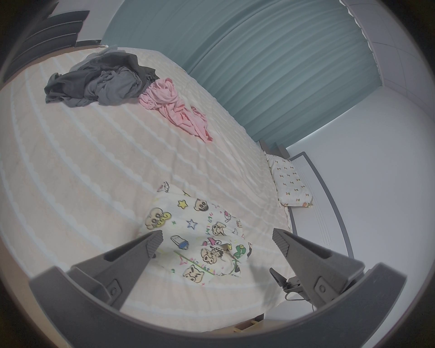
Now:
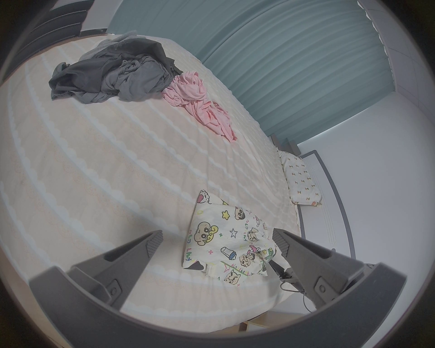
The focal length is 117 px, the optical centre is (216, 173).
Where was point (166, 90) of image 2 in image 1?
[141, 95]
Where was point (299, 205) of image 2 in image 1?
[290, 207]
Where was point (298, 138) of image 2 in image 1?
[287, 141]
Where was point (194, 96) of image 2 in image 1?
[165, 99]
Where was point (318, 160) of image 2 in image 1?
[308, 161]
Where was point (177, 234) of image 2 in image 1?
[132, 219]
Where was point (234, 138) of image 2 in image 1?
[210, 139]
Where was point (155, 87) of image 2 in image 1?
[129, 92]
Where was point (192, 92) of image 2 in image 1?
[163, 96]
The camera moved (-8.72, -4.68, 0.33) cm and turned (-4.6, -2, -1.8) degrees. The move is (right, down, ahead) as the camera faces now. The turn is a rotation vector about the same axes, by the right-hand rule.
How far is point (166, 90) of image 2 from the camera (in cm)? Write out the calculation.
Same point in image 1: (141, 95)
Lens distortion: too large to triangulate
Depth by eye ~ 31.2 cm
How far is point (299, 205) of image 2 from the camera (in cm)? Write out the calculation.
Same point in image 1: (290, 207)
Lens distortion: too large to triangulate
Depth by eye ~ 107.7 cm
